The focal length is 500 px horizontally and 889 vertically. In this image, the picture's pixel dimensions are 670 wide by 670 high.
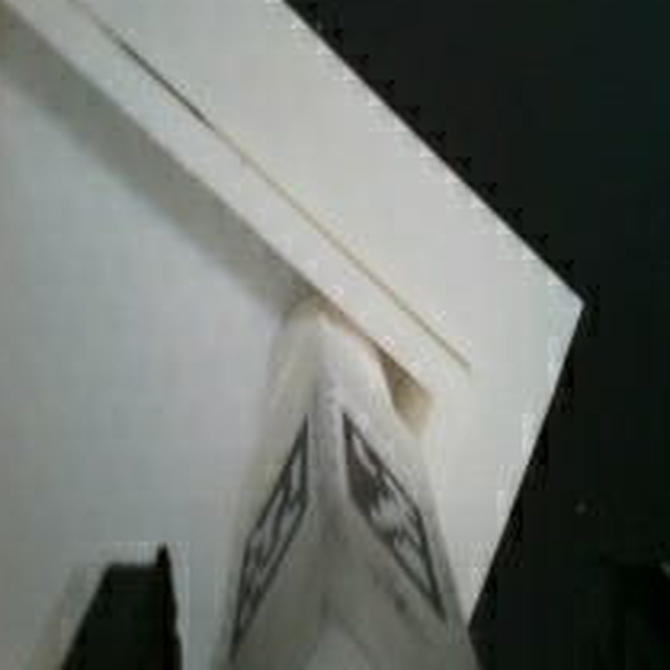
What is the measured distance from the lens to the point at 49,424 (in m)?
0.148

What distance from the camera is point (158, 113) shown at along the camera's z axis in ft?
0.364

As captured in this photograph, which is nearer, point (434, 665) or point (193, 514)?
point (434, 665)

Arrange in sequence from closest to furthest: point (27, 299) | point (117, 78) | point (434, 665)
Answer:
point (434, 665), point (117, 78), point (27, 299)

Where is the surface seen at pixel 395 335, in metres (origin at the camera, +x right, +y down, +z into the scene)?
(0.015, 0.000, 0.122)

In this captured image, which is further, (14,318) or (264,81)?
(14,318)

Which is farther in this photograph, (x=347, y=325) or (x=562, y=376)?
(x=562, y=376)

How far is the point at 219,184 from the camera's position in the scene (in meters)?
0.114

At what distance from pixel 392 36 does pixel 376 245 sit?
0.131ft

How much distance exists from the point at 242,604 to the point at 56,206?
92mm

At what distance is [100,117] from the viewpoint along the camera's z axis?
13.6 centimetres

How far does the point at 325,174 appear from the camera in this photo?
11.5 cm

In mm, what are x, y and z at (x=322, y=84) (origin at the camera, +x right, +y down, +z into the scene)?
(-3, -31, 112)

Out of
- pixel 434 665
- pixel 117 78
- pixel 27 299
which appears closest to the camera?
pixel 434 665

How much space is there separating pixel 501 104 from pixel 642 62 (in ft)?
0.136

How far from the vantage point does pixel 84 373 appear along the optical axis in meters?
0.146

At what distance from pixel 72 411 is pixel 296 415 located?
0.081 meters

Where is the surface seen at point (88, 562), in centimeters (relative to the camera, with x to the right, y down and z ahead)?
(-7.4, 3.9, 15.5)

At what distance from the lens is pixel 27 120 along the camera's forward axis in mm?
135

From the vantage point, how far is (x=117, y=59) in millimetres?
109

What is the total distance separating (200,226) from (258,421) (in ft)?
0.118

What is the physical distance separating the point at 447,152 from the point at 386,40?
0.081 ft

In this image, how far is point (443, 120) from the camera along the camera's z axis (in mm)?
143
